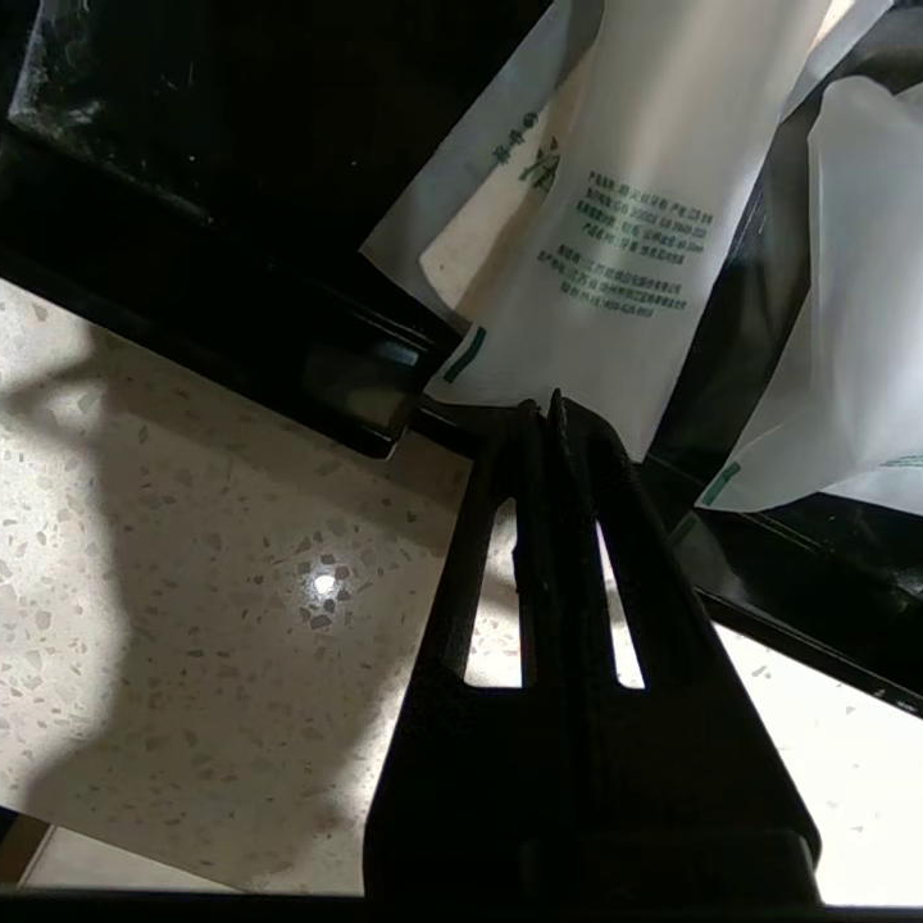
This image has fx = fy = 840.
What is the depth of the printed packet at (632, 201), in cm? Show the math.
True size ~ 2.7 cm
Endpoints: (556, 170), (731, 241)
Size in the image = sqrt((731 - 556)**2 + (241 - 170)**2) = 189 px
Depth = focal length * true size / size in the image = 840 * 2.7 / 189 = 12.0 cm
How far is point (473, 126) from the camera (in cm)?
13.2
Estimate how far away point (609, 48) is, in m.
0.113
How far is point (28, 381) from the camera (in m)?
0.170
